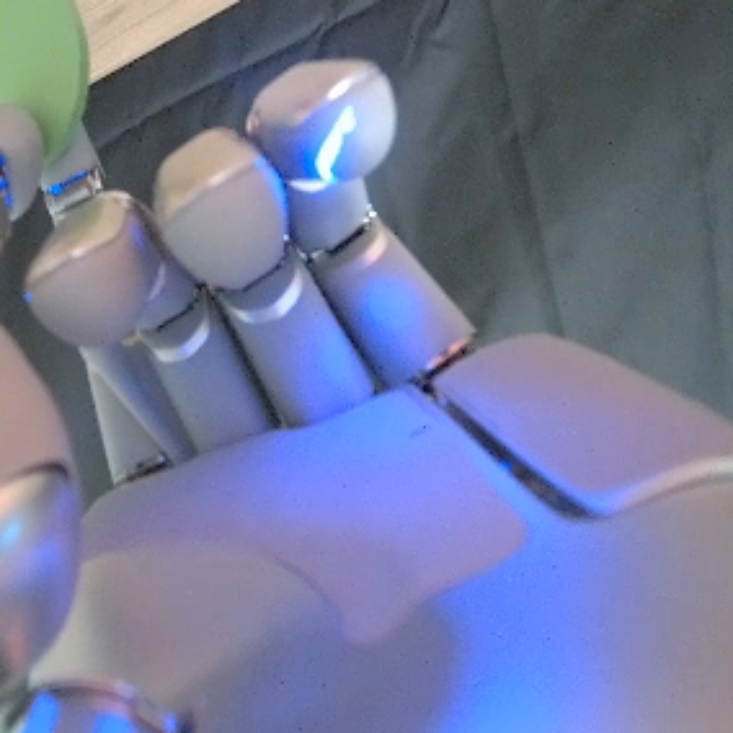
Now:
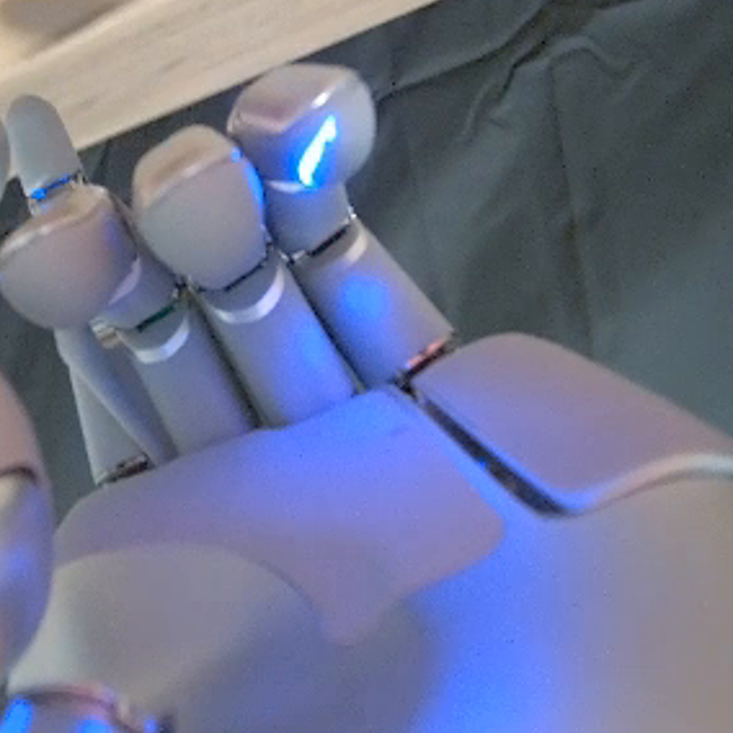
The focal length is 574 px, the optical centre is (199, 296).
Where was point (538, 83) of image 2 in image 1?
[474, 1]
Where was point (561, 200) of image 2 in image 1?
[505, 113]
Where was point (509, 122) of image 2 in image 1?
[450, 42]
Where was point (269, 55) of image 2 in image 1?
out of view
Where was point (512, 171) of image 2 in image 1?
[457, 91]
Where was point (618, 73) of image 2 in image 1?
out of view
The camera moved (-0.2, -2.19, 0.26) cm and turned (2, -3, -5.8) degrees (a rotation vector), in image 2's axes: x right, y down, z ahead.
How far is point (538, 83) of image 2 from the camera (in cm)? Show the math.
Match in image 1: (474, 1)
Lens distortion: small, but non-square pixels can throw off triangulation
Estimated depth ≈ 43.0 cm
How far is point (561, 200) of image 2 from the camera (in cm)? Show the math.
Match in image 1: (505, 113)
Lens distortion: small, but non-square pixels can throw off triangulation
Estimated depth ≈ 43.1 cm
